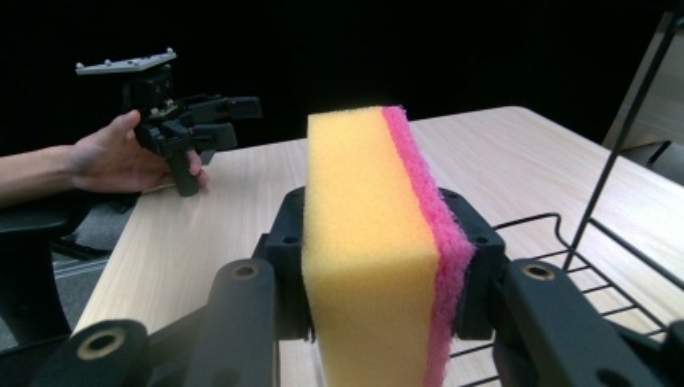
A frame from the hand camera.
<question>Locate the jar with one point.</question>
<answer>I don't see the jar anywhere in the frame.</answer>
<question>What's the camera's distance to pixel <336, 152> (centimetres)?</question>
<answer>about 8.2 centimeters</answer>
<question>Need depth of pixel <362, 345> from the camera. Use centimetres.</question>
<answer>about 6.7 centimeters</answer>
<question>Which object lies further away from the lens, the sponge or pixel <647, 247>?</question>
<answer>pixel <647, 247></answer>
